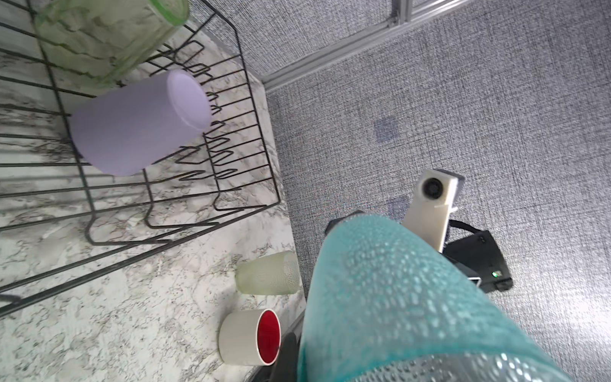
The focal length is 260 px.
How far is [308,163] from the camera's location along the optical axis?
891 millimetres

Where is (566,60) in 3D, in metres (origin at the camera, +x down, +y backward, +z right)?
(-0.307, -0.677, 0.656)

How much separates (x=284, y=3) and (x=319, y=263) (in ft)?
2.372

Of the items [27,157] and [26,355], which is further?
[27,157]

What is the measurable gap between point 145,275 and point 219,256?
0.503 feet

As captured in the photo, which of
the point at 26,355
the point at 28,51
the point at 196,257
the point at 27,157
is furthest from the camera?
the point at 196,257

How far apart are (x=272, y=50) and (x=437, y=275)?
2.796 ft

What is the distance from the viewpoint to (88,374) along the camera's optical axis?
0.819 ft

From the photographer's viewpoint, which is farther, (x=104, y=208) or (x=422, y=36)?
(x=422, y=36)

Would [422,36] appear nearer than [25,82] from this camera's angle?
No

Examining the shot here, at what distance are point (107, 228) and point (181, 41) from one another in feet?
1.285

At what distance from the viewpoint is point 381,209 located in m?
0.807

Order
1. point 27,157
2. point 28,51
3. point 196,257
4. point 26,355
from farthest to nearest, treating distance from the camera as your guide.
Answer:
1. point 196,257
2. point 28,51
3. point 27,157
4. point 26,355

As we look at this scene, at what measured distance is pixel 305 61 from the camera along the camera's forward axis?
34.64 inches

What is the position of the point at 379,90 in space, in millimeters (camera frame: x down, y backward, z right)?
(-291, -824, 230)

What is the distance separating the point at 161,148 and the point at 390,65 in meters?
0.753

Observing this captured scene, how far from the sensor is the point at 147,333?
0.315 metres

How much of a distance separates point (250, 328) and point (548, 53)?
3.075 feet

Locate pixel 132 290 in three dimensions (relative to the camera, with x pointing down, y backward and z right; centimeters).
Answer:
(11.9, -31.3, -22.0)

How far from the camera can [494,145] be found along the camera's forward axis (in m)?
0.716

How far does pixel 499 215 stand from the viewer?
704 millimetres

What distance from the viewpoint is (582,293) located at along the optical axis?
64.1 centimetres

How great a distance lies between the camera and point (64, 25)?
25.4 centimetres
